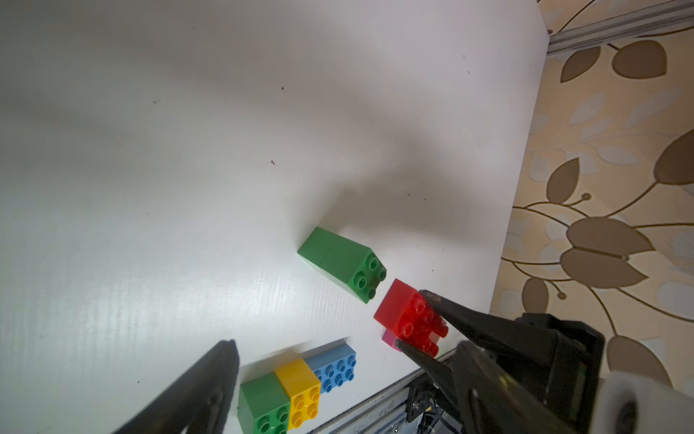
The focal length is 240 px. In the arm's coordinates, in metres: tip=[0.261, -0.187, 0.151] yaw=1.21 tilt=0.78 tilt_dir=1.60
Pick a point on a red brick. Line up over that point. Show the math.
Red brick: at (407, 319)
Spot straight below the gripper: (233, 259)
Offset right in the picture ≈ 0.087 m
Offset up in the picture ≈ -0.038 m
Picture right, in the arm's axes = (cos(yaw), sin(yaw)) = (cos(1.21), sin(1.21)) = (0.353, 0.936)
Picture up, in the arm's axes = (-sin(yaw), cos(yaw)) = (-0.936, 0.353)
Move = offset right × picture right + offset up × picture up = 0.087 × (0.353, 0.936) + (-0.038) × (-0.936, 0.353) = (0.066, 0.068) m
Goal = tip + move = (0.261, -0.187) + (0.066, 0.068) = (0.327, -0.119) m
Length of the move = √(0.066² + 0.068²) = 0.095 m
Already lined up (within 0.02 m)? 0.095 ≥ 0.02, so no
